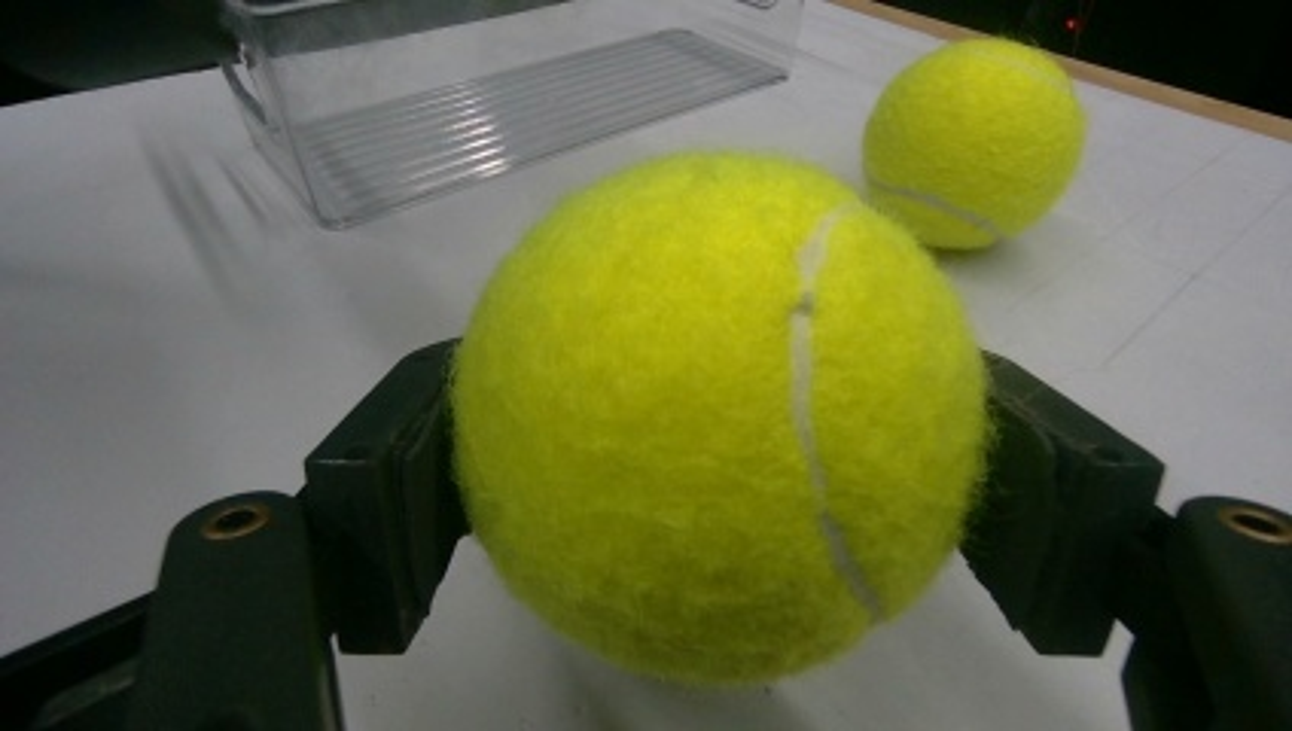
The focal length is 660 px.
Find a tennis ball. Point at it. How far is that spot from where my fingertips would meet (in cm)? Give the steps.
Where the fingertips would meet: pixel (696, 416), depth: about 11.2 cm
Tennis ball: pixel (976, 129), depth: about 19.2 cm
Forward = object depth - fingertip depth = 19.2 - 11.2 = 8.0 cm
Right of the fingertips: about 8.8 cm
Down from the fingertips: about -7.8 cm
Distance = sqrt(forward^2 + right^2 + down^2) = sqrt(8.0^2 + 8.8^2 + (-7.8)^2) = 14.2 cm
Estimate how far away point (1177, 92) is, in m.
0.363
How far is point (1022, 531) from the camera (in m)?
0.078
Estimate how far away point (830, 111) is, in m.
0.318
